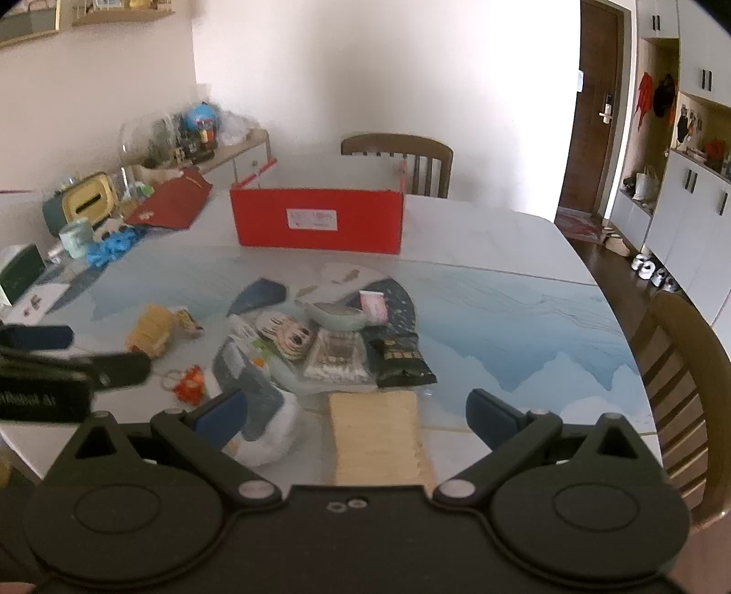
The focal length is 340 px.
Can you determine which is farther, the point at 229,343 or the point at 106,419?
the point at 229,343

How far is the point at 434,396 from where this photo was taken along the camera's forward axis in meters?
0.322

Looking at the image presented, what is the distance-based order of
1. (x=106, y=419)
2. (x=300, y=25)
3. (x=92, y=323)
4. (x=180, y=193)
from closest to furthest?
(x=106, y=419) → (x=92, y=323) → (x=180, y=193) → (x=300, y=25)

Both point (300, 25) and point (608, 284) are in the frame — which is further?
point (608, 284)

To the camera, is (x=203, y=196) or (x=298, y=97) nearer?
(x=203, y=196)

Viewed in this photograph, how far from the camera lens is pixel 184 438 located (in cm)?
7.1

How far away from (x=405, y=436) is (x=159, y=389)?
0.266 m

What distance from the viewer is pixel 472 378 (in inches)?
13.27

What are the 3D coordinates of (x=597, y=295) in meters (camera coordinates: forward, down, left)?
(0.446, -0.029, -0.382)

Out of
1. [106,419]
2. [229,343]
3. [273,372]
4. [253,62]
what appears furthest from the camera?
[253,62]

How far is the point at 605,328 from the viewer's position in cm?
38.8

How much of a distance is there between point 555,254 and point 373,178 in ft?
1.264

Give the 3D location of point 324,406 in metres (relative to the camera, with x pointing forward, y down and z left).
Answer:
(0.314, 0.088, 0.033)

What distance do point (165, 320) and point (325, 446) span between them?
246 millimetres

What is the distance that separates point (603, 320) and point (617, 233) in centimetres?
265.0

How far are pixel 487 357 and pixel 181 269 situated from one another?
486 millimetres

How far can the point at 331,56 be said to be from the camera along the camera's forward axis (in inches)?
41.30

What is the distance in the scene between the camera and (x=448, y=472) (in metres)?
0.257

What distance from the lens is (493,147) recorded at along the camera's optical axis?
1166 millimetres

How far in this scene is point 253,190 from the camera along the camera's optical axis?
48.7 cm

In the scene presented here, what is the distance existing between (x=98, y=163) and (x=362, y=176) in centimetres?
87.9

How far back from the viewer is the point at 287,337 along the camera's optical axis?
0.347 m

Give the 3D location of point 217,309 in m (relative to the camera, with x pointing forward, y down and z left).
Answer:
(0.434, -0.006, 0.191)
